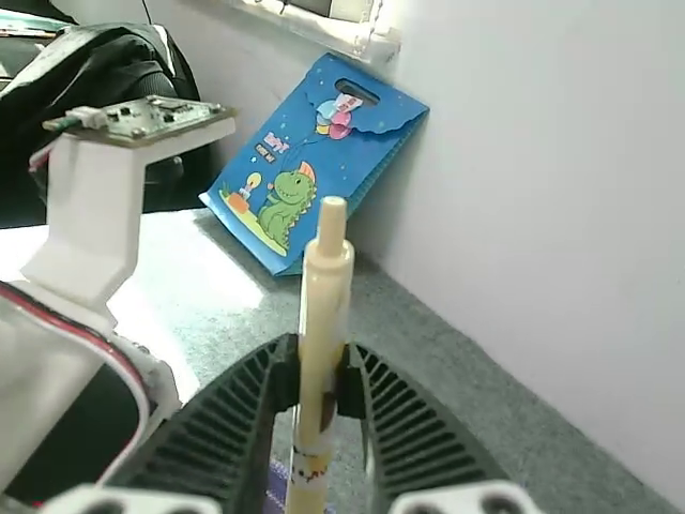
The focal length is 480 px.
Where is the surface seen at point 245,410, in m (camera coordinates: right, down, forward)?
(-0.021, 0.030, 0.096)

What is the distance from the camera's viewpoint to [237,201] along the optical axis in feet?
2.164

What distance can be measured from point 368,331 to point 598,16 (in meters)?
0.362

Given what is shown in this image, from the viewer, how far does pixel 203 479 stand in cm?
7.9

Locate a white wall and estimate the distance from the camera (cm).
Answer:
(557, 214), 47.3 cm

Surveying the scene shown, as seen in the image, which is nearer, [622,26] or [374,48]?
[622,26]

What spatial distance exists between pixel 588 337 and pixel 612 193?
0.142 meters

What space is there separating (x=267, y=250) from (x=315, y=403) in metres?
0.486

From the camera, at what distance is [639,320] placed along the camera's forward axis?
1.422ft

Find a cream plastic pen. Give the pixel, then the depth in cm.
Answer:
(322,311), 11.3 cm

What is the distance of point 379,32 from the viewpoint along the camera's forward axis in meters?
0.580

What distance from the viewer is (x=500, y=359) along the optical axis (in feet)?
1.758

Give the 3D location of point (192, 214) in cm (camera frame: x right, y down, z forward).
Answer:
(-21.6, -5.8, 65.3)

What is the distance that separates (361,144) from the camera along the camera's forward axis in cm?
60.0

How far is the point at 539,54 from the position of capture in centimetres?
45.8

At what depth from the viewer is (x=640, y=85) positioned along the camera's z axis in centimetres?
39.9

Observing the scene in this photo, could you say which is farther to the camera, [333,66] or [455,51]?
[333,66]

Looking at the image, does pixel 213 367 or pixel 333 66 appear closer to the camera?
pixel 213 367

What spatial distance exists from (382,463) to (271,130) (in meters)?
0.647

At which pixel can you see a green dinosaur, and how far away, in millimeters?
(286, 208), 622 millimeters
